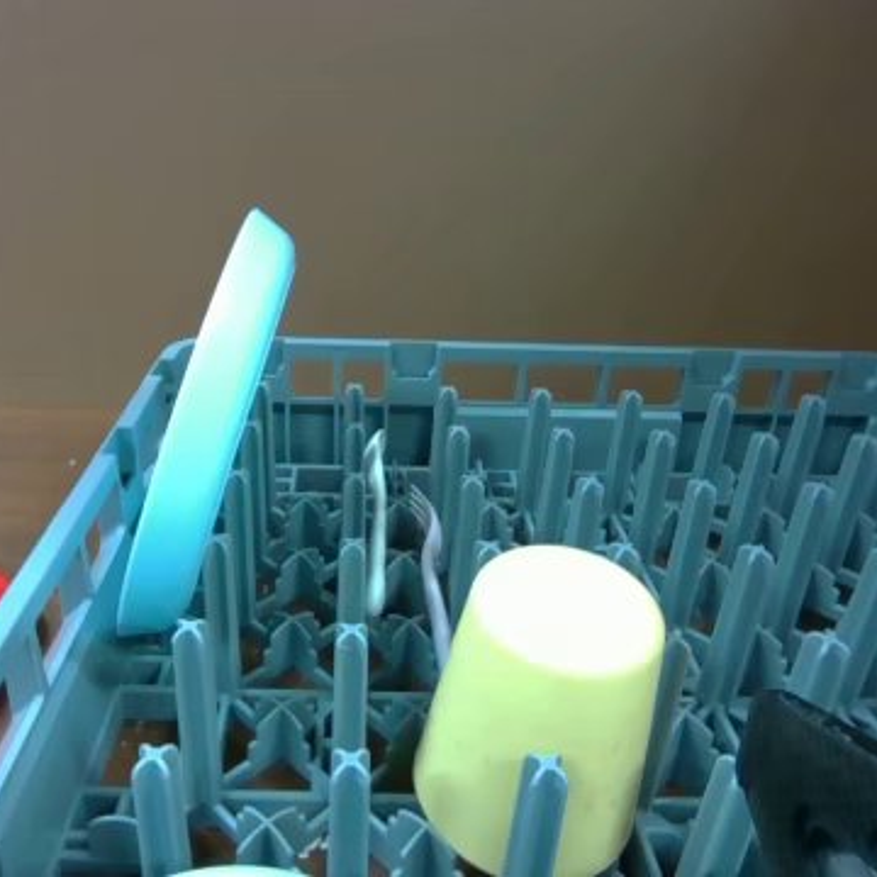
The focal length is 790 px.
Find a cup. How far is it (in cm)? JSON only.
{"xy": [544, 695], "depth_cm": 21.7}
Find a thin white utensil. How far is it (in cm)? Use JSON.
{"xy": [378, 490], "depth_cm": 43.9}
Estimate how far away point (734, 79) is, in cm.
53.1
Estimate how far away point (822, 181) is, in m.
0.559
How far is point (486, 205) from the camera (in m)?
0.569
